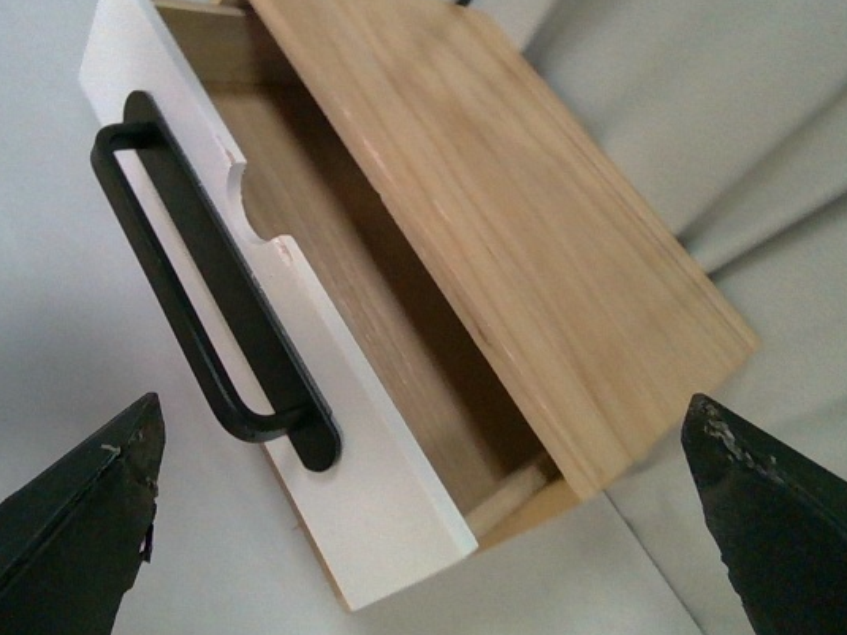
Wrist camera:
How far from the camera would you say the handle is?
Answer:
25.2 cm
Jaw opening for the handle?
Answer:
3.9 cm
